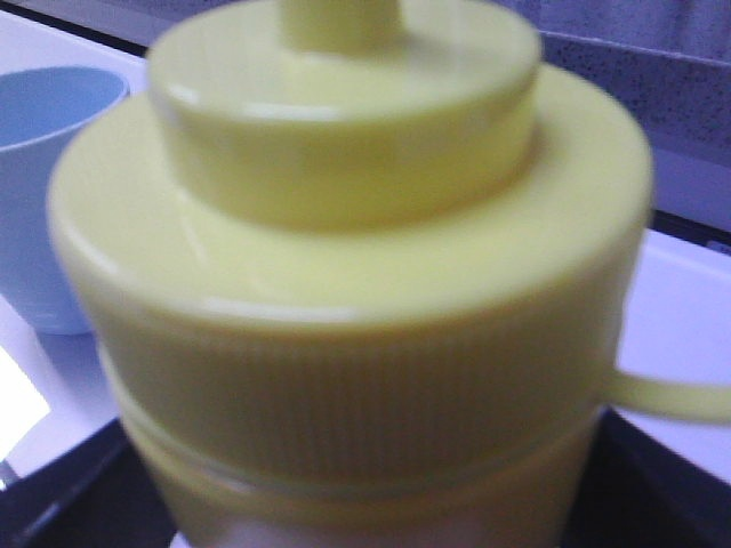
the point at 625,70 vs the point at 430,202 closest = The point at 430,202.
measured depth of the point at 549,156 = 80 millimeters.
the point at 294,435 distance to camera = 61 millimeters.
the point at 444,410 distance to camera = 61 millimeters.
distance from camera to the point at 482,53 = 75 millimeters.
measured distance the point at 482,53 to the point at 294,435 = 54 millimeters.
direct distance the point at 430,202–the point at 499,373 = 21 millimeters.
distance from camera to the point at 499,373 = 63 millimeters.
